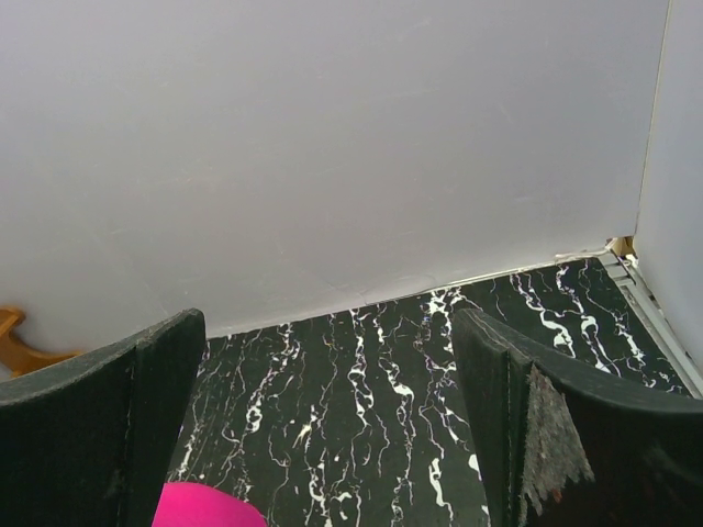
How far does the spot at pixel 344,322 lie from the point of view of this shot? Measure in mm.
709 mm
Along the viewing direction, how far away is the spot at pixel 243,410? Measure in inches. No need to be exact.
25 in
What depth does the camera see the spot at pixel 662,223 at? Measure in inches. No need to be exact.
22 in
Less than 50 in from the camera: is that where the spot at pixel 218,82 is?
yes
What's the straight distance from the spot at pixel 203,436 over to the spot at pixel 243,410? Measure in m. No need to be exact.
0.06 m
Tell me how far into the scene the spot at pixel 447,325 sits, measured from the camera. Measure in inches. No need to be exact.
25 in
